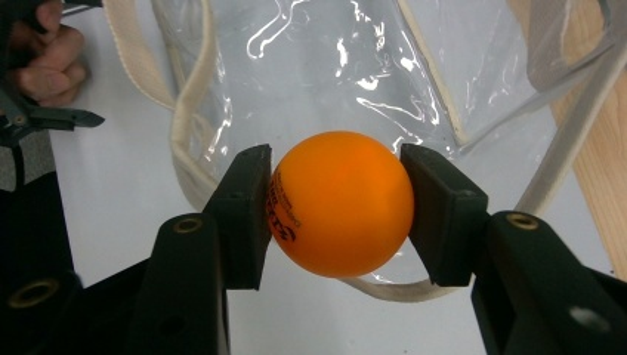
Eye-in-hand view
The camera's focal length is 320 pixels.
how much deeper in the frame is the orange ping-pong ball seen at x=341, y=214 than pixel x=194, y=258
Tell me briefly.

Estimated 0.020 m.

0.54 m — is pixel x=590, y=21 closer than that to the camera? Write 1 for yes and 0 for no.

1

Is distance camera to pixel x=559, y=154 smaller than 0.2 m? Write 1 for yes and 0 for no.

1

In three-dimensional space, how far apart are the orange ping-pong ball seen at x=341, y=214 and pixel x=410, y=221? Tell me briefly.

Around 0.022 m.

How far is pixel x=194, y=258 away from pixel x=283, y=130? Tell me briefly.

Roughly 0.268 m in a straight line.

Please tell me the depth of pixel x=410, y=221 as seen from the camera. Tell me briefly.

0.091 m, roughly.

